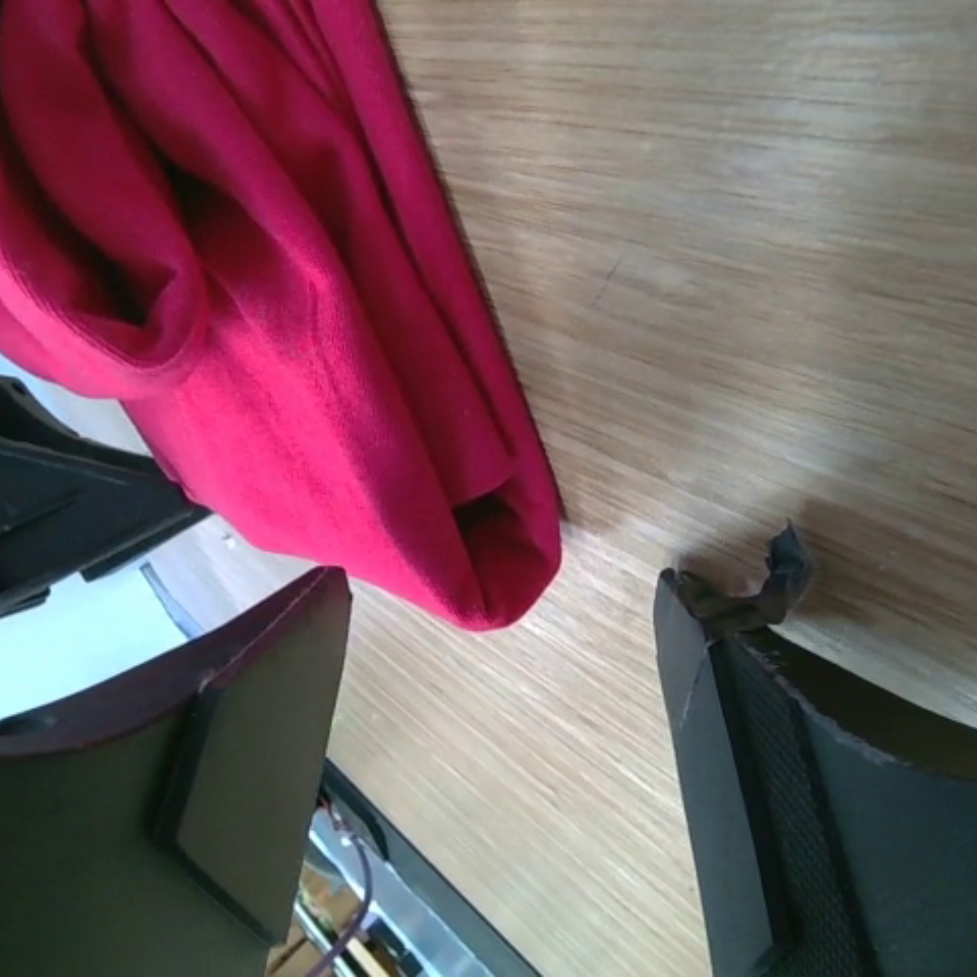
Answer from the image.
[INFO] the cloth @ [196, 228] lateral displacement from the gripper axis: 49 mm left.
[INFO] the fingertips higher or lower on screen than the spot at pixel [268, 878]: Higher.
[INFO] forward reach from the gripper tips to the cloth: 32 mm.
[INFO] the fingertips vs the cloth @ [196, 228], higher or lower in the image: Lower.
